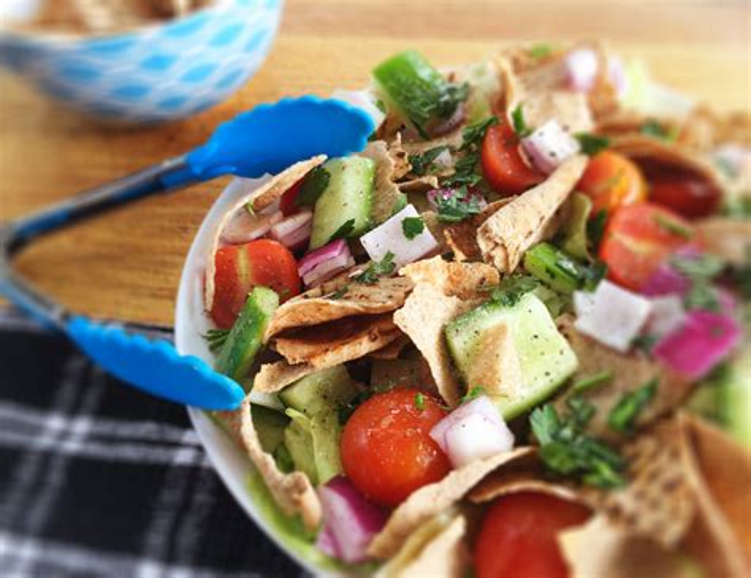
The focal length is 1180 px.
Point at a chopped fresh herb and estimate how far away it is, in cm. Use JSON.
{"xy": [575, 445], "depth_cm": 26.3}
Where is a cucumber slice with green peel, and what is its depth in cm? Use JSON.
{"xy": [528, 344], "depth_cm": 28.1}
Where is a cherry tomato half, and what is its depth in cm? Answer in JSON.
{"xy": [393, 445], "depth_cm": 28.9}
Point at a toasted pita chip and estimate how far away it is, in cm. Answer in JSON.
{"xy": [434, 501], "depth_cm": 27.5}
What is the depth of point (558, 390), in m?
0.276
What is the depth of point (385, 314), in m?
0.300
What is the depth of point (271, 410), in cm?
31.5
